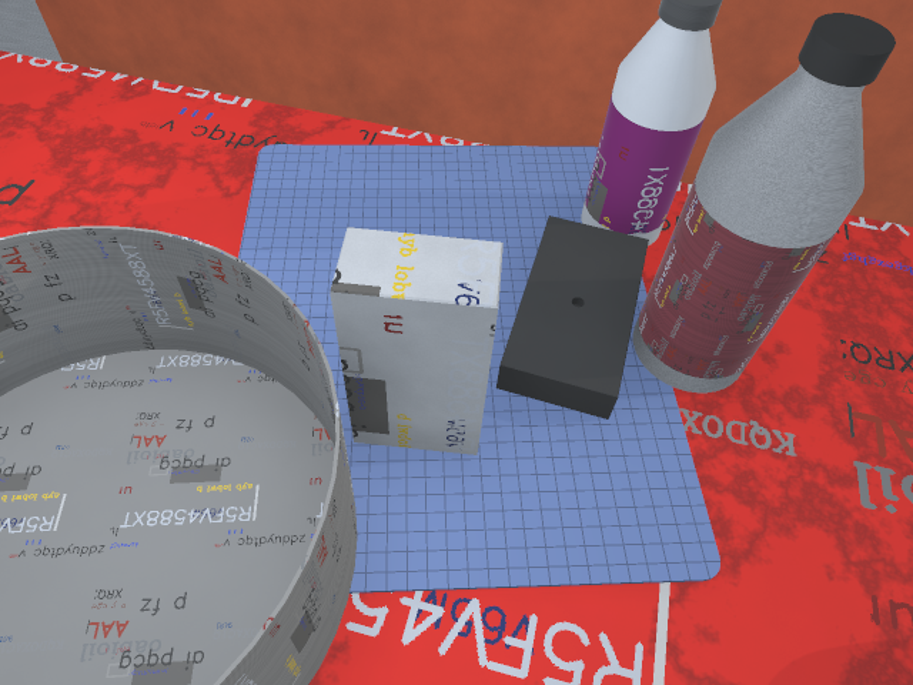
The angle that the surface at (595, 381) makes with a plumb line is 89°.
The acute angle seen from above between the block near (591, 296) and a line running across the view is 73°.
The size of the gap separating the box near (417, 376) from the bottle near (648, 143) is 15.2 cm.
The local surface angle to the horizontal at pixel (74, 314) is 89°.
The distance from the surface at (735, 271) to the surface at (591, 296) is 10.1 cm.
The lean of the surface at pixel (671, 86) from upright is 25°.
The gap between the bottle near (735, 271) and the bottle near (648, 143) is 4.9 cm.
